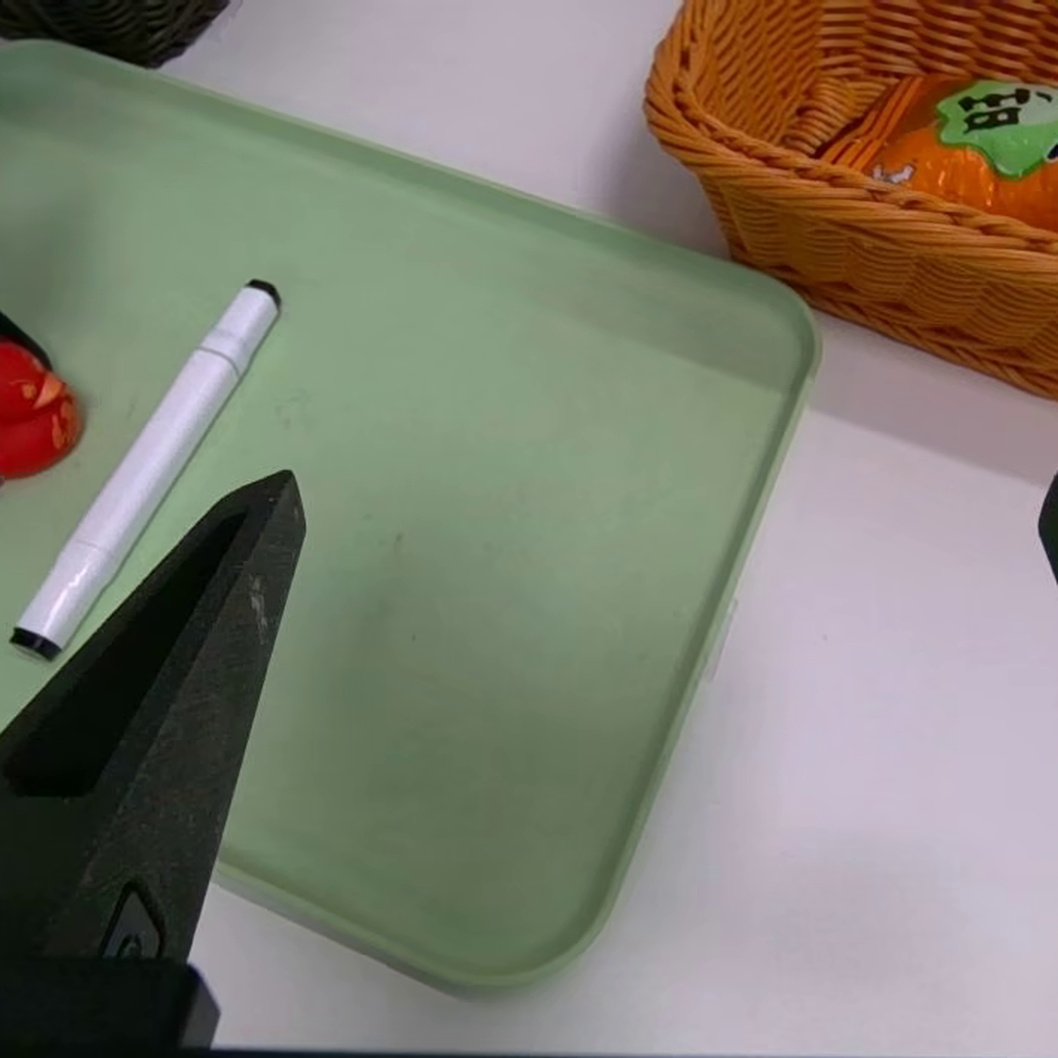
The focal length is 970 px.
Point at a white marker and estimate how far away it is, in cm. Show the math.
Position in the image: (103, 539)
Edge pixels: (29, 653), (267, 284)
Size in the image = √((267 - 29)² + (653 - 284)²) = 439 px
Actual size ≈ 15.0 cm
Depth = focal length × actual size / size in the image = 970 × 15.0 / 439 = 33.1 cm
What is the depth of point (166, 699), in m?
0.082
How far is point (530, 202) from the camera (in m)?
0.385
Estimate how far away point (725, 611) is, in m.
0.313
